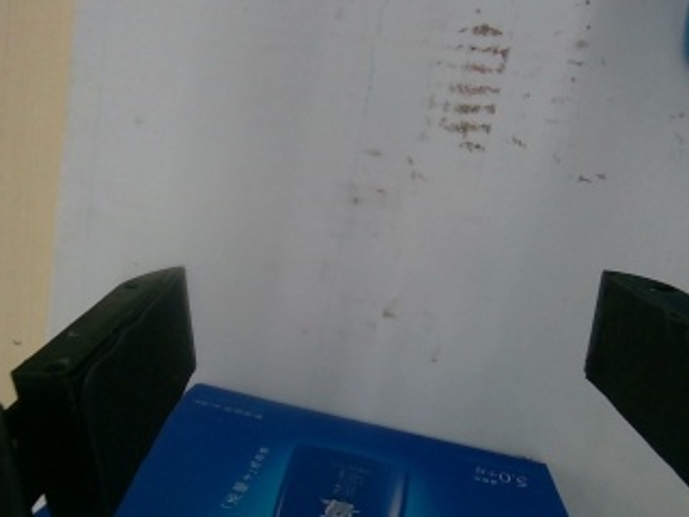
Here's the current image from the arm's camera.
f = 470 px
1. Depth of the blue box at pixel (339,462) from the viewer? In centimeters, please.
26.6 centimeters
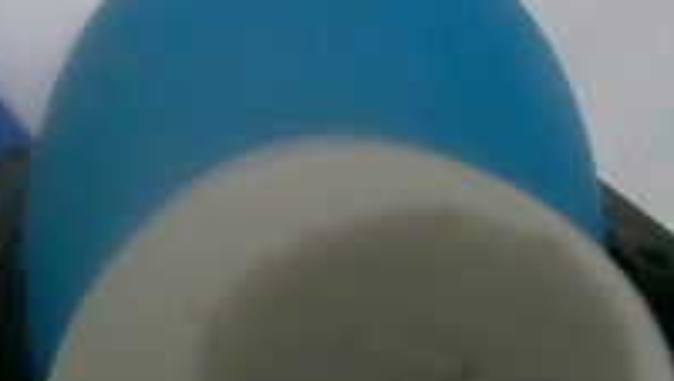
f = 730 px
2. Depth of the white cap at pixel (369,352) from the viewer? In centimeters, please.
5.9 centimeters
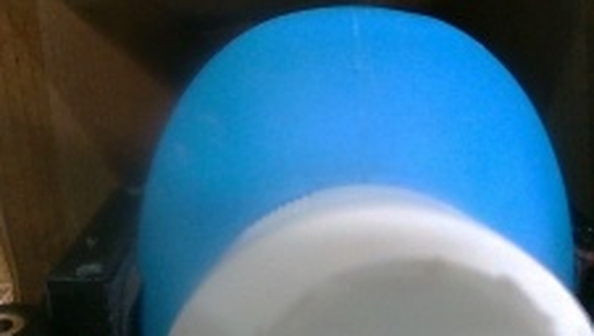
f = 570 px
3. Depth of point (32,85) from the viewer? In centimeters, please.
9.4 centimeters
